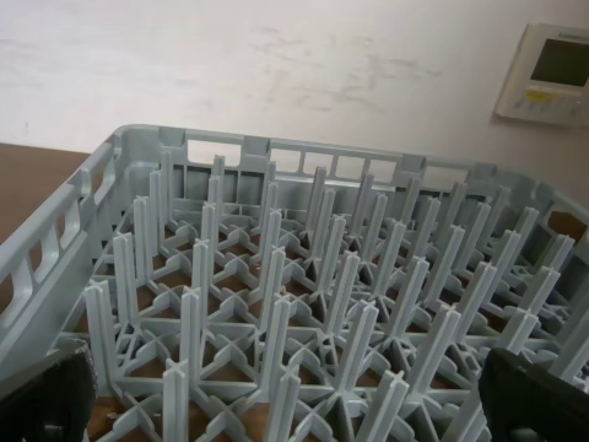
the point at (550, 393) further from lens than the point at (298, 62) no
what depth is the point at (311, 409) at
In cm, please. Roughly is fine. ~25 cm
The point at (74, 415) or the point at (330, 335), farther from camera? the point at (330, 335)
